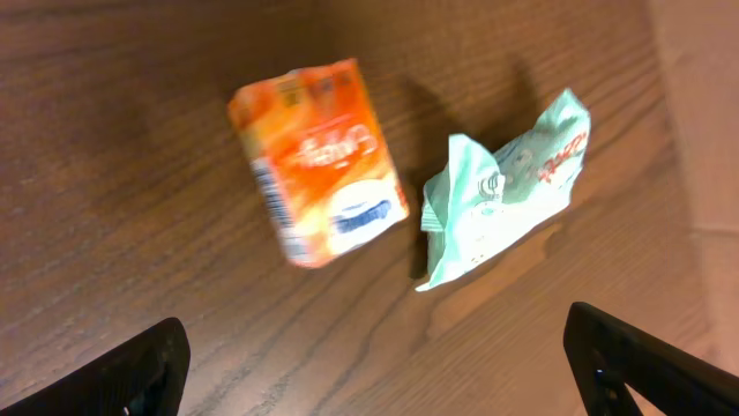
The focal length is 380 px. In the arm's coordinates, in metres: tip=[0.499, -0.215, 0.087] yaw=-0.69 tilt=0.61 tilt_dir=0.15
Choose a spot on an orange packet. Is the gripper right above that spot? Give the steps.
Orange packet: at (304, 120)
Spot straight below the gripper: (284, 280)
Gap right in the picture: about 0.000 m
Gap up in the picture: about 0.070 m
Picture right, in the arm's axes = (cos(yaw), sin(yaw)) = (cos(-0.69), sin(-0.69)) = (0.771, -0.637)
Picture up, in the arm's axes = (-sin(yaw), cos(yaw)) = (0.637, 0.771)
Move = gap right * picture right + gap up * picture up = 0.000 * (0.771, -0.637) + 0.070 * (0.637, 0.771) = (0.045, 0.054) m
Target = tip + move = (0.499, -0.215) + (0.045, 0.054) = (0.544, -0.161) m
Length of the move = sqrt(0.045^2 + 0.054^2) = 0.070 m
Lined up (within 0.02 m)? 0.070 >= 0.02, so no
